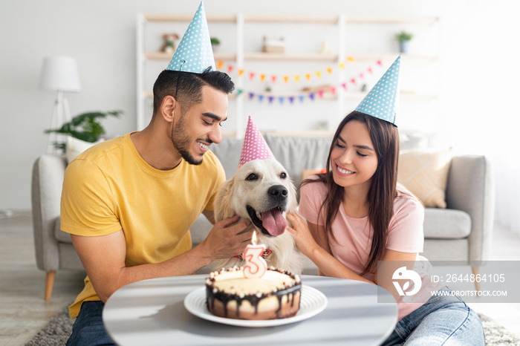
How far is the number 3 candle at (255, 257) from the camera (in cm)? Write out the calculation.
Edge pixels: (254, 231), (255, 278)
Physical size: about 11.0 cm
Size in pixels = sqrt((255 - 254)^2 + (278 - 231)^2) = 47 px
Focal length: about 420 px
Distance from the camera = focal length * physical size / size in pixels = 420 * 11.0 / 47 = 98.3 cm
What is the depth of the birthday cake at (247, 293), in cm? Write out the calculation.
Edge pixels: (205, 291), (301, 293)
Physical size: about 20.4 cm
Size in pixels = sqrt((301 - 205)^2 + (293 - 291)^2) = 96 px
Distance from the camera = focal length * physical size / size in pixels = 420 * 20.4 / 96 = 89.2 cm
